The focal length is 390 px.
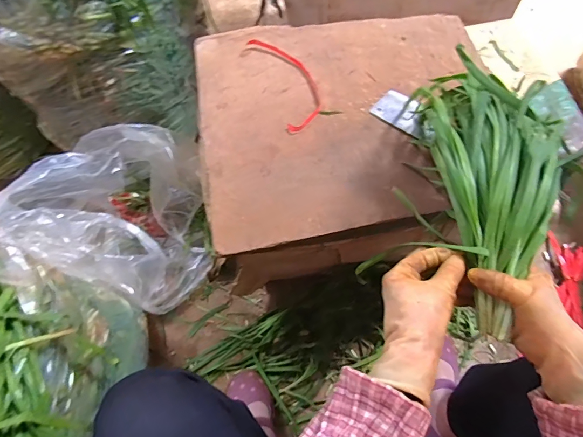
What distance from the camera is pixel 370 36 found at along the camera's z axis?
29.52 inches

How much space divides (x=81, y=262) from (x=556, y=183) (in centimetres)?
81.4

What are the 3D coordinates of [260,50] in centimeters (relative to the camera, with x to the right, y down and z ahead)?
(-5.4, -31.8, 76.1)

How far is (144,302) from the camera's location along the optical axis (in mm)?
888

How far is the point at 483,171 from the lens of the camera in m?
0.41

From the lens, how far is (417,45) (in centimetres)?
73.7

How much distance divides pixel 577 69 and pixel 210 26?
42.58 inches

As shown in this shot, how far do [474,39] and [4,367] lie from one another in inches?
34.67

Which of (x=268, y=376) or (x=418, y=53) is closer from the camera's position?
(x=418, y=53)

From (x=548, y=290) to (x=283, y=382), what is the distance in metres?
0.59

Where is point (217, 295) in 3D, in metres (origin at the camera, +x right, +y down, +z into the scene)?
(-0.168, 0.180, 0.926)

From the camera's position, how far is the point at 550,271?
880mm

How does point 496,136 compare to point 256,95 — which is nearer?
point 496,136

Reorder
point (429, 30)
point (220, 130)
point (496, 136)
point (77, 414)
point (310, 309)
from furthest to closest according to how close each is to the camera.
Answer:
point (310, 309) → point (429, 30) → point (220, 130) → point (77, 414) → point (496, 136)

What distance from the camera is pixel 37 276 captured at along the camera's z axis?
539 millimetres

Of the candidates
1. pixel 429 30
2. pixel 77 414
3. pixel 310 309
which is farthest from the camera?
pixel 310 309

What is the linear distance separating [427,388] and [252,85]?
0.59 m

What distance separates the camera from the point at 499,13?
97.9 cm

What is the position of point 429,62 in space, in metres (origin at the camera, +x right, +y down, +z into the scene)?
(0.258, -0.289, 0.710)

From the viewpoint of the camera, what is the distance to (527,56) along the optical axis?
26.78 inches

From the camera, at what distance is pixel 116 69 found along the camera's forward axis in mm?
798

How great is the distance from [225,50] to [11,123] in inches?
24.40

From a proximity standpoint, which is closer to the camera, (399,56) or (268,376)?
(399,56)
